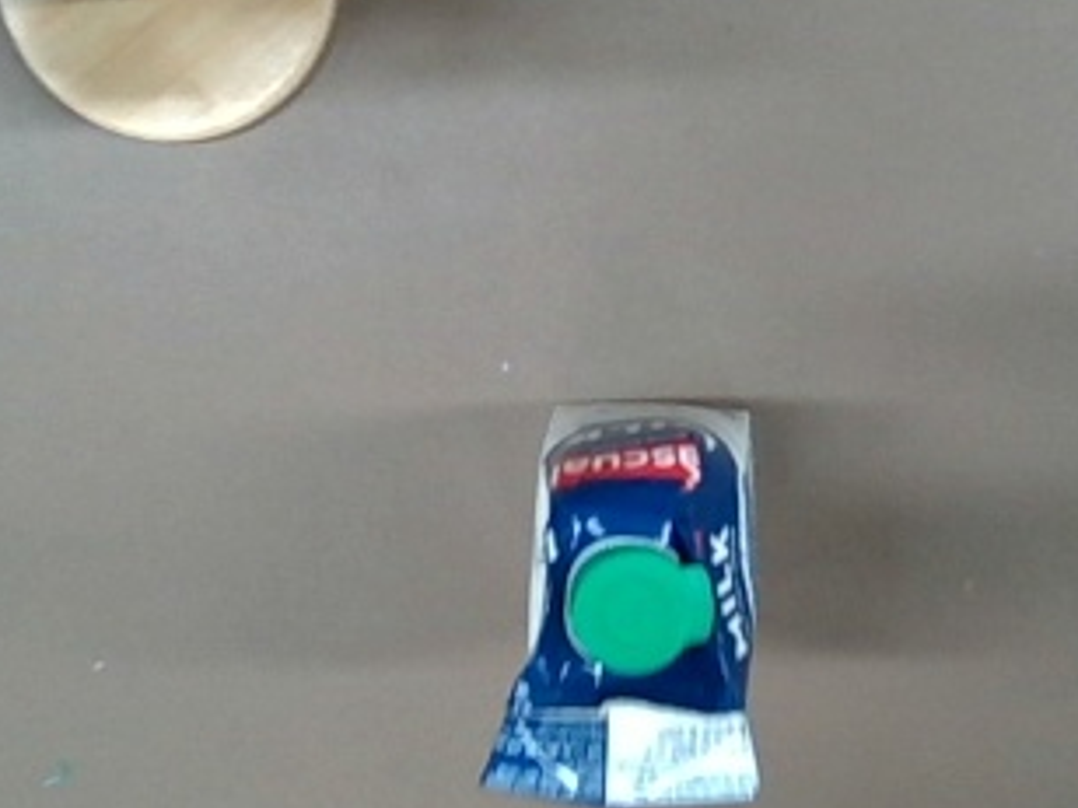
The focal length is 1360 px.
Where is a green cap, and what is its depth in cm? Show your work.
Pixel: (642, 606)
Endpoints: (568, 610), (712, 610)
Span in pixels = 712 - 568 = 144 px
Physical span ≈ 3.6 cm
Depth = focal length * physical span / span in pixels = 1360 * 3.6 / 144 = 34.0 cm
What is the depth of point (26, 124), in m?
0.507
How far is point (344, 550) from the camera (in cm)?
53.5
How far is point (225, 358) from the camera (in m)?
0.522
